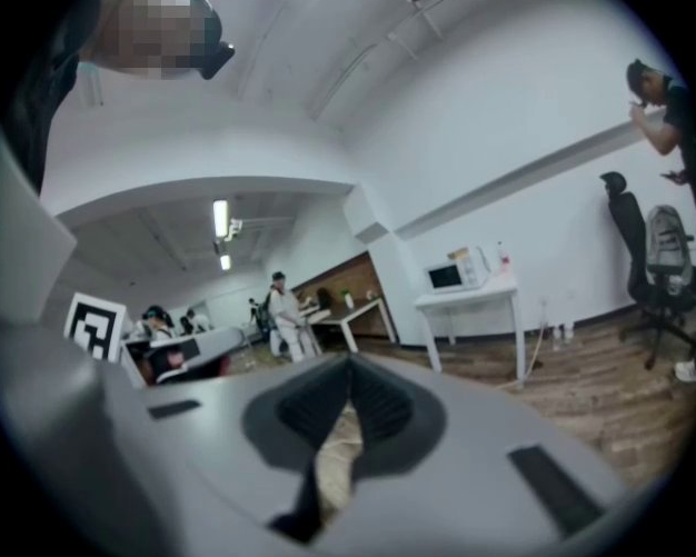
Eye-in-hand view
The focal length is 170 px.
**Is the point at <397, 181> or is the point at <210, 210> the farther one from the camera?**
The point at <210, 210>.

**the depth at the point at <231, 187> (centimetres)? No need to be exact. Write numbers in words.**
One hundred eight centimetres.

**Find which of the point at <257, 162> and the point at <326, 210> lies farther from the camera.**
The point at <326, 210>.

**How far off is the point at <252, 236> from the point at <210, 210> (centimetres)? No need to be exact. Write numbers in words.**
One hundred sixty-one centimetres.

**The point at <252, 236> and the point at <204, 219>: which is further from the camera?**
The point at <252, 236>.

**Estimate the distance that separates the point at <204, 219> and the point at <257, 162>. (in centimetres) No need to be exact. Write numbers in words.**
Two hundred eighty-three centimetres.

